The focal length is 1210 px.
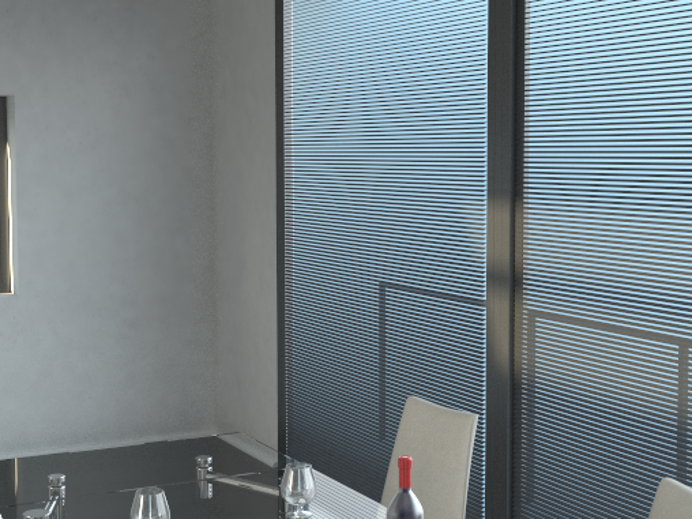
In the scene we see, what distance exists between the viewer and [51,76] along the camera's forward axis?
658 centimetres

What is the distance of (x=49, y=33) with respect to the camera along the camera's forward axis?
21.5 ft

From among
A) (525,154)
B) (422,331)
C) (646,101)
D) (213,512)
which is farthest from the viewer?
(422,331)

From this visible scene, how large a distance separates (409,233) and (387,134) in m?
0.46

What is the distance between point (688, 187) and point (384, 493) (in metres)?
1.30

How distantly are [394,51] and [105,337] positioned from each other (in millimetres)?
2645

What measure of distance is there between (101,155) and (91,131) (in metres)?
0.15

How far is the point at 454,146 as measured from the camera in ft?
15.8

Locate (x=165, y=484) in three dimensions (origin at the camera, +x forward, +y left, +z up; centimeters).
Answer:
(347, 52, -65)

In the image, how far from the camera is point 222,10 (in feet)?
22.4

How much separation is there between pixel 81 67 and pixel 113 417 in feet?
6.55

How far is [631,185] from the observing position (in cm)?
391

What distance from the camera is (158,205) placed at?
6.94 metres

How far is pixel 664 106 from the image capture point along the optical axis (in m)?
3.80

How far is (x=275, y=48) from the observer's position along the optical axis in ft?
20.4

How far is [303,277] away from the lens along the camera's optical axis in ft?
19.9

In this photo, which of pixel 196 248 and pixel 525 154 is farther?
pixel 196 248

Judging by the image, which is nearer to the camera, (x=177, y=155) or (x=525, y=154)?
(x=525, y=154)

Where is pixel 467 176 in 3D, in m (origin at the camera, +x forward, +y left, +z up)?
(4.72, -0.47, 0.32)

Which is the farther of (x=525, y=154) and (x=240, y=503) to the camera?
(x=525, y=154)

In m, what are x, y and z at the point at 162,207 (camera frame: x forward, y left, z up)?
(6.95, 1.06, 0.30)

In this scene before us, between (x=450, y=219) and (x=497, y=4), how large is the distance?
886 millimetres

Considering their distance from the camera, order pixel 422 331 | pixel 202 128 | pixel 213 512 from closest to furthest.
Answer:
pixel 213 512 → pixel 422 331 → pixel 202 128
